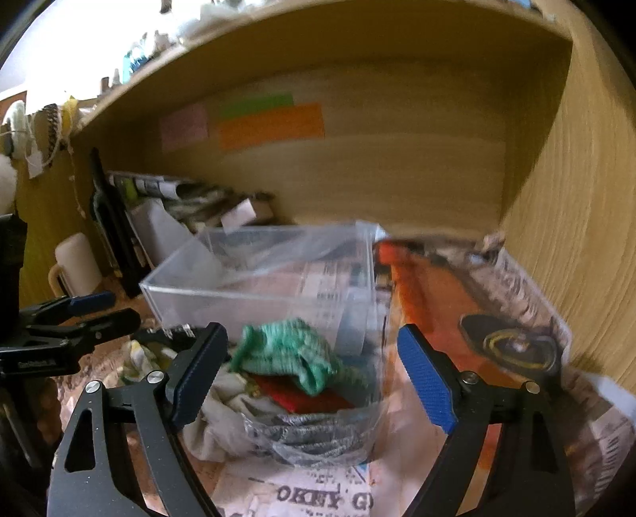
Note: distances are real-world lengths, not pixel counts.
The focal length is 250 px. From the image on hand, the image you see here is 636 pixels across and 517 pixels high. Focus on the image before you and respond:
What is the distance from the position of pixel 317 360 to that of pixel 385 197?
321mm

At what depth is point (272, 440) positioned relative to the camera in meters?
0.116

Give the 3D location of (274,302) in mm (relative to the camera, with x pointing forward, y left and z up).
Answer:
(210, 33, -34)

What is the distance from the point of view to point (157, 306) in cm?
25.1

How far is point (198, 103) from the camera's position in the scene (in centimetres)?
38.4

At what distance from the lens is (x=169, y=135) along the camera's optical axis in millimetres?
435

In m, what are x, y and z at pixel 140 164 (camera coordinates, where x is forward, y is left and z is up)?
(0.477, 0.436, 0.252)

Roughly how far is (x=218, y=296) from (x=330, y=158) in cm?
29.3

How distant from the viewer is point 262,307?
0.216m

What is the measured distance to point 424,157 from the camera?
0.339 meters

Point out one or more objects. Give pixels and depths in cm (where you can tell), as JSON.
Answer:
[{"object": "white cloth", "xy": [223, 414], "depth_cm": 13.0}, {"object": "clear box", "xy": [258, 271]}, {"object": "plastic bag", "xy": [318, 433], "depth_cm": 11.5}, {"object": "wooden side wall", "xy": [576, 238]}, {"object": "white mug", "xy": [75, 259]}]

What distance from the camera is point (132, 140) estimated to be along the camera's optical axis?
1.410ft

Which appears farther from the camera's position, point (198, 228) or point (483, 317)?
point (198, 228)

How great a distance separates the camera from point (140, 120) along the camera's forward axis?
0.390m

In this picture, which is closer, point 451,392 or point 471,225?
point 451,392

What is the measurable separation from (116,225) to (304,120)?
0.370 m

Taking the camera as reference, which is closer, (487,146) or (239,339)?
(239,339)

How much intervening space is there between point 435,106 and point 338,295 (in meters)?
0.329
